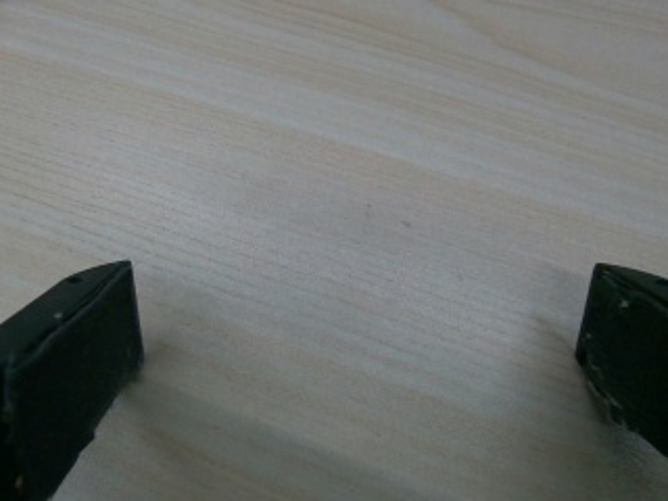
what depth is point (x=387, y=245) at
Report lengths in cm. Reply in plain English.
10.9cm from the camera.
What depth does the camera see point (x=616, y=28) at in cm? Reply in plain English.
I'd estimate 14.6cm.
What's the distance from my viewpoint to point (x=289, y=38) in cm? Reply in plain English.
About 14.0cm.
